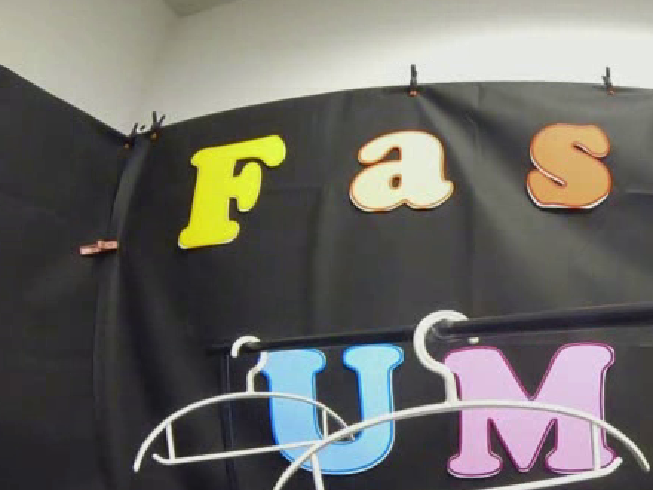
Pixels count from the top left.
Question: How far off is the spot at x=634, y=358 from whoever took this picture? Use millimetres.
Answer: approx. 789 mm

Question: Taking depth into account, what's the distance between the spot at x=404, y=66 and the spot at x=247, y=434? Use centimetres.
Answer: approx. 127.5 cm

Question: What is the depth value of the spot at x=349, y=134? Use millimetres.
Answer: approx. 1220 mm

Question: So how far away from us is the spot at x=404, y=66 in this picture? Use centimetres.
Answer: approx. 144.5 cm

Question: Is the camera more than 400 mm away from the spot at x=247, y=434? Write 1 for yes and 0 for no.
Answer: 1

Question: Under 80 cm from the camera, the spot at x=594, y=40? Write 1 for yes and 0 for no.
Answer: 0

